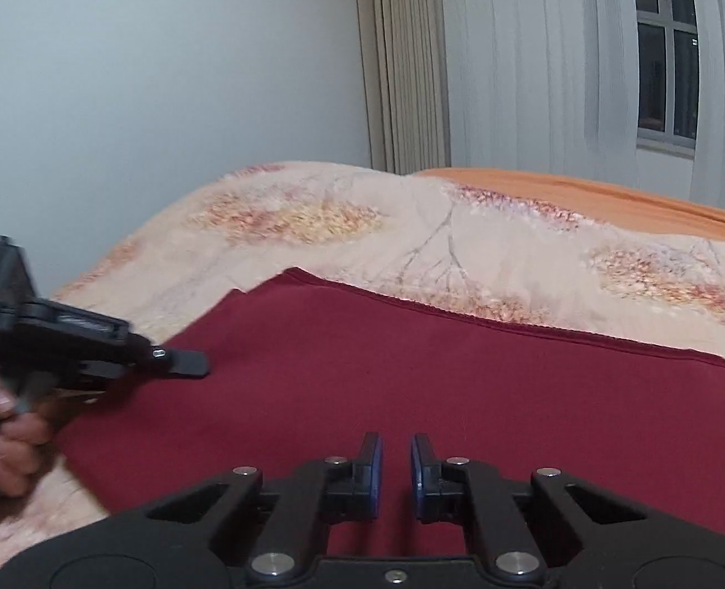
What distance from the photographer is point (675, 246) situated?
390 mm

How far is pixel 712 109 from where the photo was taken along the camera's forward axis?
1.466 metres

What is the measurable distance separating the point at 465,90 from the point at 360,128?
710 millimetres

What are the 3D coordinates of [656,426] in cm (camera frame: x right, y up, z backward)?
(17.0, -7.3, -18.8)

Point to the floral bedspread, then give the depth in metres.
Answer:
(503, 249), 0.412 metres

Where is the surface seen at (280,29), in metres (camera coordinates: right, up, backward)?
(-0.450, 1.375, -1.802)

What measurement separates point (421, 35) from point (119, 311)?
2.446 meters

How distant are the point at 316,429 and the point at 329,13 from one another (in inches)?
100.93

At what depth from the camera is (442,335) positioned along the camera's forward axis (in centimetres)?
29.7

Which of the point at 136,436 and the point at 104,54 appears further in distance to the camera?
the point at 104,54

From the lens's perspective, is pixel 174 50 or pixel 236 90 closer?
pixel 174 50

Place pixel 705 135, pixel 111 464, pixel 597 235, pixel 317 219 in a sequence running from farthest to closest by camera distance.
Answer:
pixel 705 135 → pixel 317 219 → pixel 597 235 → pixel 111 464

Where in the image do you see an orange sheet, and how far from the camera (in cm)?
(614,199), 90.5 cm

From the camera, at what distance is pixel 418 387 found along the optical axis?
252mm

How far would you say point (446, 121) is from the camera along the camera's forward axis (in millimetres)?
2399

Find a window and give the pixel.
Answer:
(665, 60)

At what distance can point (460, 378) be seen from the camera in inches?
10.00

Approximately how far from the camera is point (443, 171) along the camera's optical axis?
1211 millimetres

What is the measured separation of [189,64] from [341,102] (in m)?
1.108

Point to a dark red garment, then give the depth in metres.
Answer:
(447, 394), 0.242 metres

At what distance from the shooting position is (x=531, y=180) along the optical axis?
1.082m
